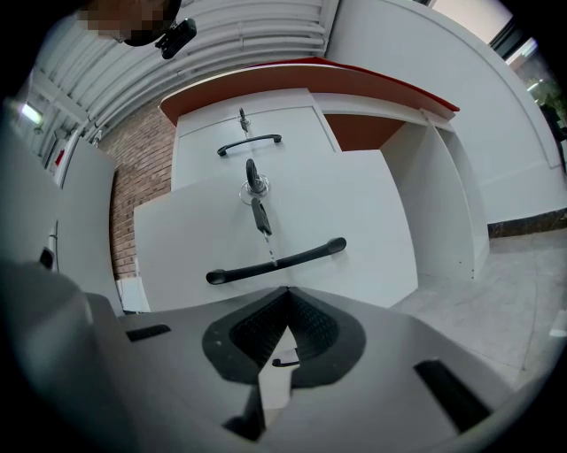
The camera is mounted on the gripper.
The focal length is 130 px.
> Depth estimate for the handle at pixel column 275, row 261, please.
Depth: 111 millimeters.
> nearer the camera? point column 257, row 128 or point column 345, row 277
The closer one is point column 345, row 277.
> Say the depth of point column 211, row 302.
Approximately 113 millimeters.
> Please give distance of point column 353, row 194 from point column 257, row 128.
Approximately 219 millimeters.
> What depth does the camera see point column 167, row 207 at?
Around 119 millimeters.
